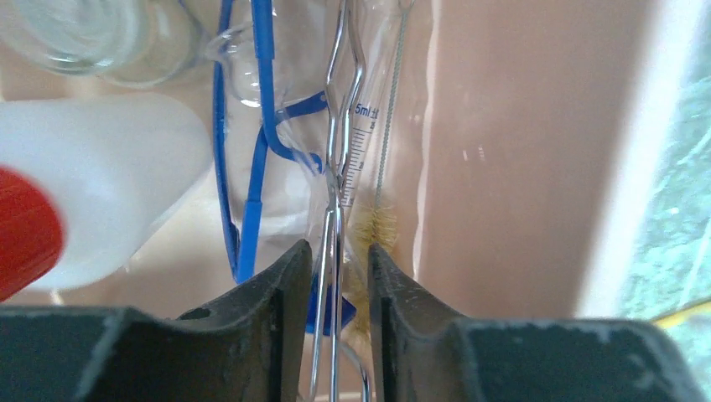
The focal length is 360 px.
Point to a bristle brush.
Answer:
[383,239]

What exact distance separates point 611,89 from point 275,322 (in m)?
0.243

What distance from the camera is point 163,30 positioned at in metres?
0.131

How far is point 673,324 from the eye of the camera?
0.286 metres

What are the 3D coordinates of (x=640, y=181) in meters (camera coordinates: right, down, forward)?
(0.193, -0.015, 0.241)

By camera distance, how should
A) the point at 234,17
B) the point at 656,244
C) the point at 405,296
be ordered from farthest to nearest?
the point at 656,244
the point at 234,17
the point at 405,296

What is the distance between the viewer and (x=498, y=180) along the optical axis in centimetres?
22.8

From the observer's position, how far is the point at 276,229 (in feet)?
0.715

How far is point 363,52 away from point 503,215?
136 millimetres

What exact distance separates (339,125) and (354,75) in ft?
0.087

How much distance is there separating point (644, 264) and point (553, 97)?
0.499 feet

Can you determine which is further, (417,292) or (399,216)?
(399,216)

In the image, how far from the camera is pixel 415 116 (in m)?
0.208

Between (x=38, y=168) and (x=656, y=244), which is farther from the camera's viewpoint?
(x=656, y=244)

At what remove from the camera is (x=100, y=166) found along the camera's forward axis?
4.15 inches

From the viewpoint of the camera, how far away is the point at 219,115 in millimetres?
192

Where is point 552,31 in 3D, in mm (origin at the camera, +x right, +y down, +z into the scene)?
(112, -97, 203)

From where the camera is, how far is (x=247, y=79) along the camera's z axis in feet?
0.606

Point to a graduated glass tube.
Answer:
[362,138]

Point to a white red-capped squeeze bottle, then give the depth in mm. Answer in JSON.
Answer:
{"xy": [109, 185], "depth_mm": 107}
